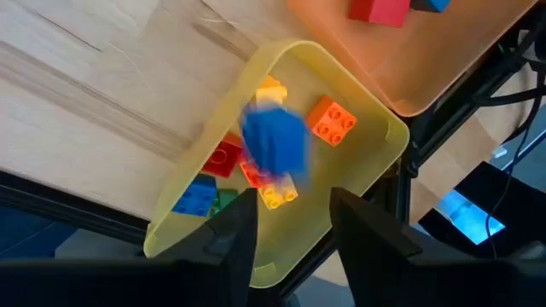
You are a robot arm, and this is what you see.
### Is distance camera to the blue block at (273, 147) smaller than 0.32 m? Answer in JSON.
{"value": true}

### How far back from the lens is the yellow bin at (374, 128)? (Unit: metres) No need to be exact. Answer in JSON.
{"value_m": 0.24}

### What's the camera's distance to pixel (129, 190)? (Unit: metres) No need to be exact. Answer in JSON.
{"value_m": 0.24}

### Guess how far pixel (321, 189) is from the lens. (Unit: metres) No need to be exact. Answer in JSON.
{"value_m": 0.28}

